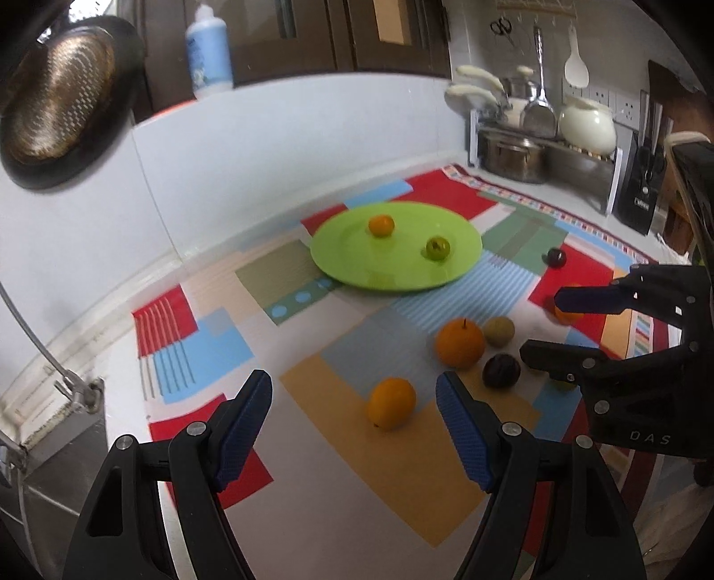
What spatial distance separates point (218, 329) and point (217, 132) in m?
0.255

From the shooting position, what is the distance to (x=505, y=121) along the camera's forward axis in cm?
48.4

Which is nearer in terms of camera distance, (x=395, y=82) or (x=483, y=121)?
(x=395, y=82)

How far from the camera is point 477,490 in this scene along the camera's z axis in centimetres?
13.4

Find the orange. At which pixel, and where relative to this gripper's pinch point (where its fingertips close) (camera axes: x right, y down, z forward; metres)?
(391,403), offset (0.024, 0.030, 0.037)

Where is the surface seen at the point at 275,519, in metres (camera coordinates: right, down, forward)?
(-0.052, 0.142, 0.133)

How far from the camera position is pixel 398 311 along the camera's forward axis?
265 millimetres

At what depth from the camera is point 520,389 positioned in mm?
182

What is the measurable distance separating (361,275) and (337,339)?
0.081 meters

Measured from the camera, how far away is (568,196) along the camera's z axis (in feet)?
1.584

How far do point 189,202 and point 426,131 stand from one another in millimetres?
500

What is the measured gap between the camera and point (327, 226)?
0.378 m

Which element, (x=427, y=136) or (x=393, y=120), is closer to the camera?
(x=393, y=120)

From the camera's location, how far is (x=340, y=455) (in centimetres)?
16.8

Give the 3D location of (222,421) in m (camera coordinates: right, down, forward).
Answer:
(-0.042, 0.038, 0.075)

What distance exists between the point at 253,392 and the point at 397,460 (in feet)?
0.389

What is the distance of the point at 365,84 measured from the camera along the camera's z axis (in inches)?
14.32

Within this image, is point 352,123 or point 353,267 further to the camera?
point 352,123
